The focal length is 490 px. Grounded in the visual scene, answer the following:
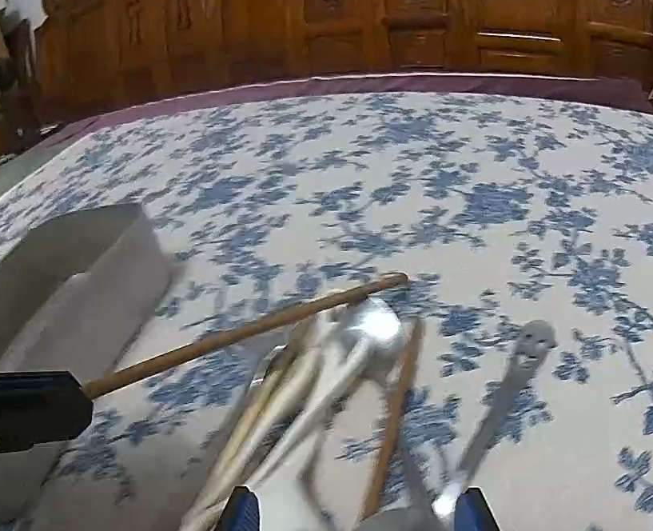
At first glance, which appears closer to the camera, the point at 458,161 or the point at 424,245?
the point at 424,245

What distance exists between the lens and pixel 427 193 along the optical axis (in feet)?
1.17

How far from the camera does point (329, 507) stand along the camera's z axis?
0.17 meters

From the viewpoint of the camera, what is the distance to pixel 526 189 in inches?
13.49

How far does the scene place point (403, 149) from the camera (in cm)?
43.6

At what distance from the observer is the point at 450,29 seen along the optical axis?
3.580 feet

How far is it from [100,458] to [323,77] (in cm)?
115.9

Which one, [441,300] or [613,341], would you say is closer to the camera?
[613,341]

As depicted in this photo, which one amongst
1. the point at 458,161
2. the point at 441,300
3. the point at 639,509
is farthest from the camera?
the point at 458,161

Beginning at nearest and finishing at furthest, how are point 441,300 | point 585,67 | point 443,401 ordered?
1. point 443,401
2. point 441,300
3. point 585,67

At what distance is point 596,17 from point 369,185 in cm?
96.1

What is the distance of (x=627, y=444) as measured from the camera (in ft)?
0.54

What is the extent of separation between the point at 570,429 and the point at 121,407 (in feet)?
0.71

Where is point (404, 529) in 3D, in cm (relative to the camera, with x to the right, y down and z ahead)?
(2.7, 9.1, 15.3)

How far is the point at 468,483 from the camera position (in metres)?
0.17

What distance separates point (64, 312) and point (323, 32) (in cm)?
119.7

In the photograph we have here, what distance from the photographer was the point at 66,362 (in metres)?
0.23

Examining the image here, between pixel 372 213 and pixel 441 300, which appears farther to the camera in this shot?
pixel 372 213

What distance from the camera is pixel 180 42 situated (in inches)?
55.48

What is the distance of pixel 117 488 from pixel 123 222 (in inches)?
7.44

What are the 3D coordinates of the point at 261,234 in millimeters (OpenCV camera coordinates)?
(-46, -23, 349)

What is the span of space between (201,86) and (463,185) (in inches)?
50.32

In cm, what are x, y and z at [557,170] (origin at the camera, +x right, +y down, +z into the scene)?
(18.3, -8.5, 36.5)
